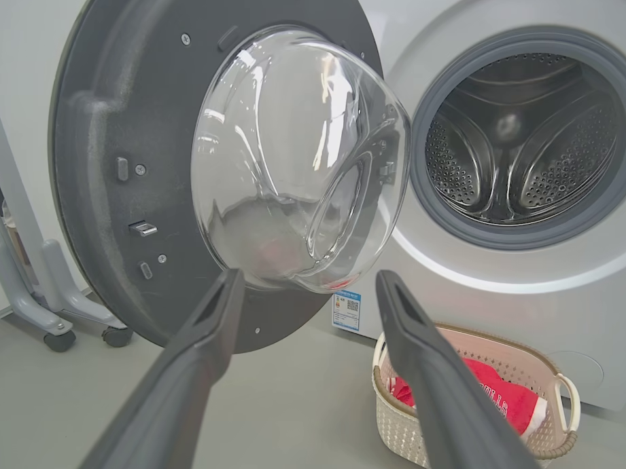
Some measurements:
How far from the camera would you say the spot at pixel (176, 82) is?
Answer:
14.1 centimetres.
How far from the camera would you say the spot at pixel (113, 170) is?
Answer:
13.3 centimetres.
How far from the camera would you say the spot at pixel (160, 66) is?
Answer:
13.3 centimetres.
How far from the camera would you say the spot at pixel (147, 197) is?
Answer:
14.4 centimetres.
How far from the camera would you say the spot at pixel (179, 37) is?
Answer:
13.7 centimetres.
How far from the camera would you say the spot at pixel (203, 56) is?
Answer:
14.8 centimetres.
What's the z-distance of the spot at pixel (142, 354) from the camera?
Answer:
62.2 centimetres.
